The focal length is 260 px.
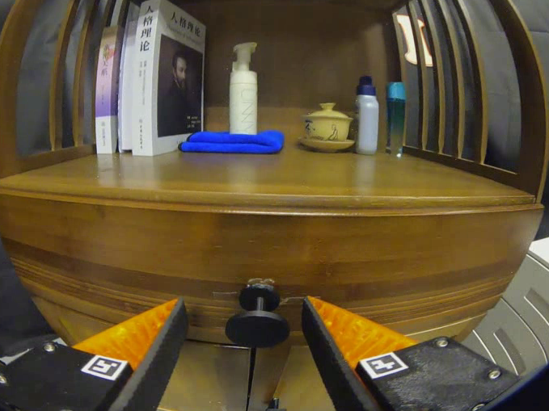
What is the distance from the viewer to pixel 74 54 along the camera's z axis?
22.7 centimetres

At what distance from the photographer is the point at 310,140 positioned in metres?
0.38

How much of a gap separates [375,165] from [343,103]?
0.25m

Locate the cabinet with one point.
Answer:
(268, 253)

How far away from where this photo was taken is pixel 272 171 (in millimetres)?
231

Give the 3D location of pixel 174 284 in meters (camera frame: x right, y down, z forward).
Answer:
(-0.067, 0.064, 0.166)

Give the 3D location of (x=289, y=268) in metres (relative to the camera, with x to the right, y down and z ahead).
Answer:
(0.010, 0.045, 0.162)

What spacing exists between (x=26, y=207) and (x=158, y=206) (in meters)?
0.13

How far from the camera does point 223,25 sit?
0.40 meters

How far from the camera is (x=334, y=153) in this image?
383 mm

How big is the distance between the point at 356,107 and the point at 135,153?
339 millimetres

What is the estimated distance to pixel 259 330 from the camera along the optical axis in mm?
123

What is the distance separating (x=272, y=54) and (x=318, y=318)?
1.662ft

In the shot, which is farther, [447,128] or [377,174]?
[447,128]

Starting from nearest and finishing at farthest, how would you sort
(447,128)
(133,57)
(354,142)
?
(133,57)
(447,128)
(354,142)

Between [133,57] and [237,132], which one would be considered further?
[237,132]

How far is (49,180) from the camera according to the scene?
0.550 ft

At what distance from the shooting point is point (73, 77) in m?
0.24

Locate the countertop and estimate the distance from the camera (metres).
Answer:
(276, 180), 0.199 metres
